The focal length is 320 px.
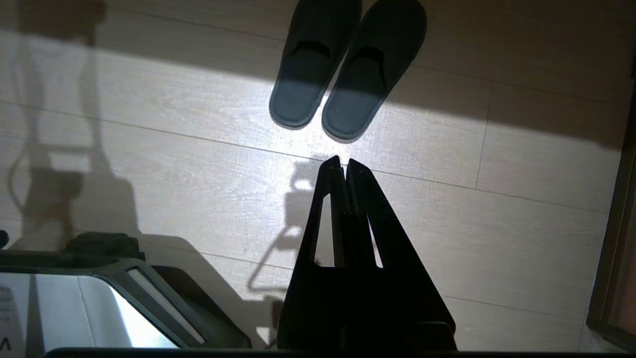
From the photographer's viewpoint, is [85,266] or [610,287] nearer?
[85,266]

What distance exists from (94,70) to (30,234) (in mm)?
307

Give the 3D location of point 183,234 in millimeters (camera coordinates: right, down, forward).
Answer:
(-240, 97, 560)

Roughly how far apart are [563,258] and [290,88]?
573mm

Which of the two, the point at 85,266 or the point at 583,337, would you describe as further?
the point at 583,337

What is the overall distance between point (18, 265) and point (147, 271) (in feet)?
0.386

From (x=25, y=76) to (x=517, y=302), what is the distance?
954mm

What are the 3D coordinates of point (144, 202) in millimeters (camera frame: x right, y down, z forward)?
(-307, 39, 558)

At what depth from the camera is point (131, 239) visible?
52.5cm

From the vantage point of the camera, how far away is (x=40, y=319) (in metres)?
0.314

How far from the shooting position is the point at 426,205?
567 mm

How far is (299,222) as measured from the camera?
56.3 centimetres

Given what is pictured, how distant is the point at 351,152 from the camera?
1.850 feet

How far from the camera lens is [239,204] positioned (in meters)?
0.562

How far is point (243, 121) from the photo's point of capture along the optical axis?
0.561m

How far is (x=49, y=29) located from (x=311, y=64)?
1.516 feet

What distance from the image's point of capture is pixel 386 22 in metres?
0.527

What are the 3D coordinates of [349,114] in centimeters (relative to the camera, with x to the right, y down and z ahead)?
(5.0, -11.0, 54.4)

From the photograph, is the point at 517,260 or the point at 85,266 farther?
the point at 517,260

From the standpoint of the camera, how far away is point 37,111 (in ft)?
1.815

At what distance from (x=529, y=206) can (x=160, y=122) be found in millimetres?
671
